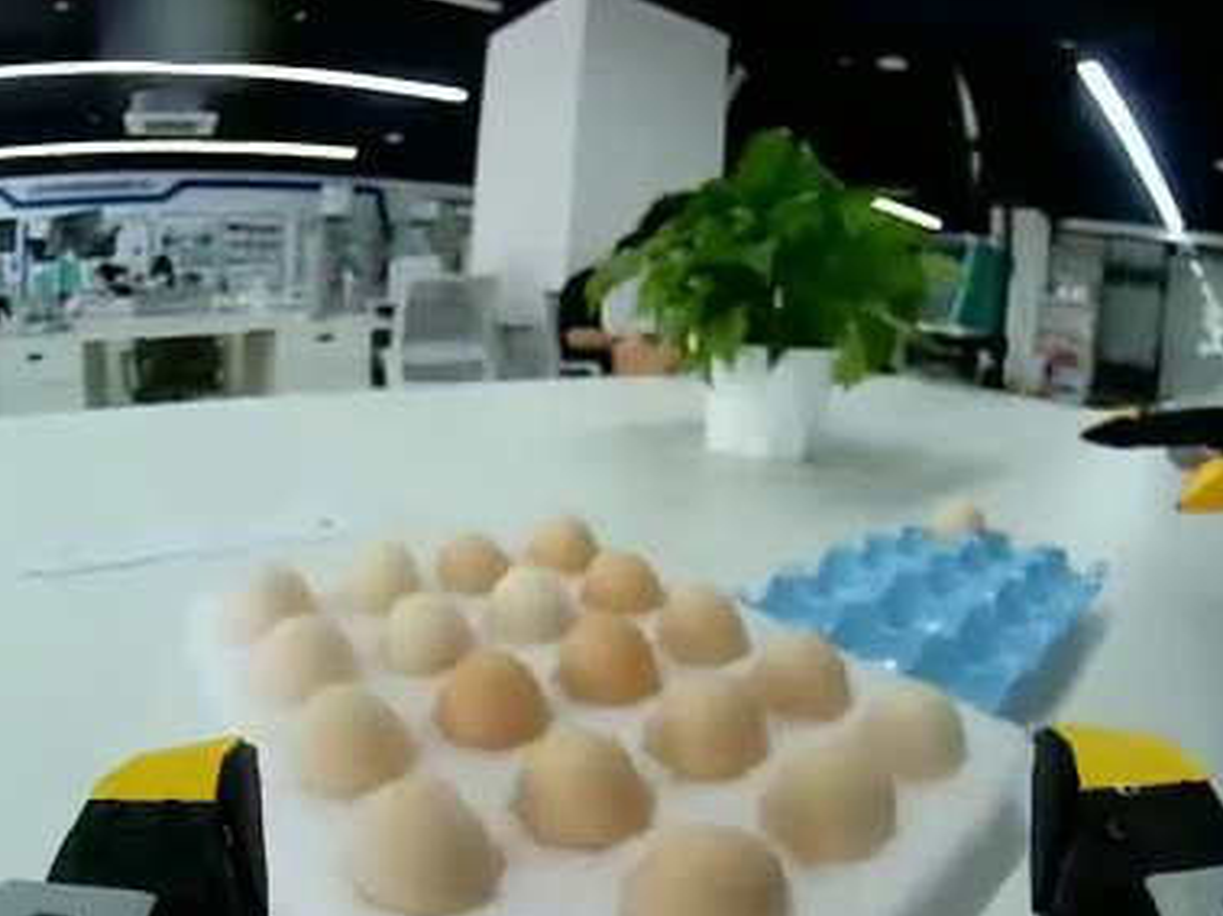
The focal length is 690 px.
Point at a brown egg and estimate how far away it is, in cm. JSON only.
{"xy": [606, 668], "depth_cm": 23.8}
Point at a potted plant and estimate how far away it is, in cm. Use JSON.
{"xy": [781, 279], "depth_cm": 63.1}
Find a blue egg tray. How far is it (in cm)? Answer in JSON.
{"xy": [969, 613], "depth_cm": 30.7}
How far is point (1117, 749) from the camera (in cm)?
7.9
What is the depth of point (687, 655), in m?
0.27
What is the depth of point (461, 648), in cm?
24.7
